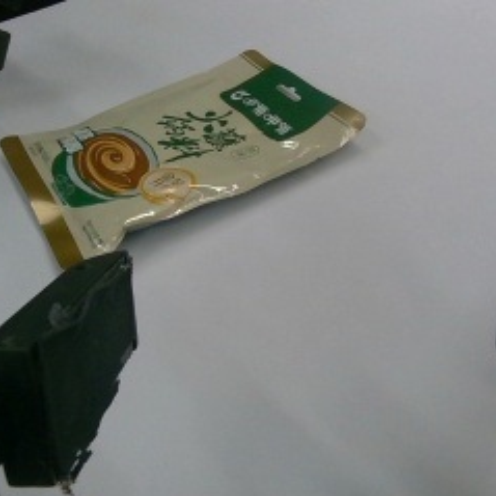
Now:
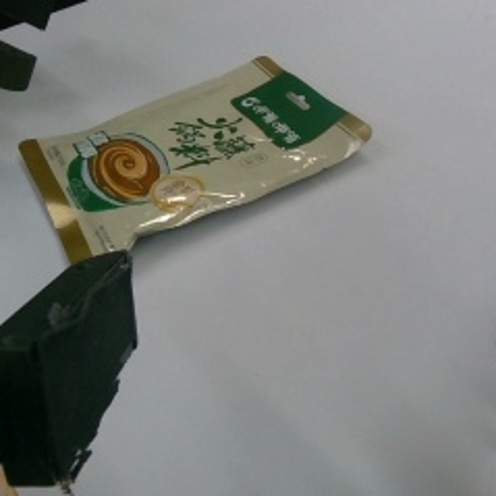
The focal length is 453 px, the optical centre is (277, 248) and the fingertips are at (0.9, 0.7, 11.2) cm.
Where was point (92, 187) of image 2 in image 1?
[78, 182]
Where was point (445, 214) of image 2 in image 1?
[442, 203]
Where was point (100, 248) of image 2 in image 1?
[88, 243]
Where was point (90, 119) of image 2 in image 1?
[74, 115]
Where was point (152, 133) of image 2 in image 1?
[140, 127]
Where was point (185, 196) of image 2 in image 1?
[176, 188]
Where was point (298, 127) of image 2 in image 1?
[290, 118]
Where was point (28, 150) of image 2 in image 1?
[9, 147]
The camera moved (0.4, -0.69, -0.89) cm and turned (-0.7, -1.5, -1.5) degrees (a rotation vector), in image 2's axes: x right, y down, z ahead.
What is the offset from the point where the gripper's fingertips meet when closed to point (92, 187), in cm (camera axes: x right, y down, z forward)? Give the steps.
Same point in image 1: (78, 182)
Lens distortion: small, but the shift is too small to rely on once the turn is undone
Estimated depth ≈ 25.1 cm
Right of the camera = (x - centre x) * depth / focal length = (92 - 277) * 25.1 / 453 = -10.3 cm
Down from the camera = (y - centre y) * depth / focal length = (187 - 248) * 25.1 / 453 = -3.4 cm
Offset = (right, down, depth) - fingertips = (-10.3, -3.4, 25.1) - (0.9, 0.7, 11.2) = (-11.2, -4.1, 13.9) cm
Between the fingers? no
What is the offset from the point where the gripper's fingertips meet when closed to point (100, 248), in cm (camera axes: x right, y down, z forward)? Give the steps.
Same point in image 1: (88, 243)
Lens distortion: small
With the camera's turn undone = (88, 243) rotated by (0.7, 1.5, 1.5) degrees = (102, 233)
Disparity in y = 233 - 248 = -15 px
Pixels from centre = 233 - 248 = -15 px
Depth = (focal length * move down - pixels from centre * move ahead) / disparity = (453 * (-0.69) - (-15) * (-0.89)) / (-15) = (-312.57 - 13.35) / (-15) = -325.92 / (-15) = 21.7 cm
Right of the camera = (x - centre x) * depth / focal length = (100 - 277) * 21.7 / 453 = -8.5 cm
Down from the camera = (y - centre y) * depth / focal length = (248 - 248) * 21.7 / 453 = 0.0 cm
Offset = (right, down, depth) - fingertips = (-8.5, 0.0, 21.7) - (0.9, 0.7, 11.2) = (-9.4, -0.7, 10.5) cm
Between the fingers? no
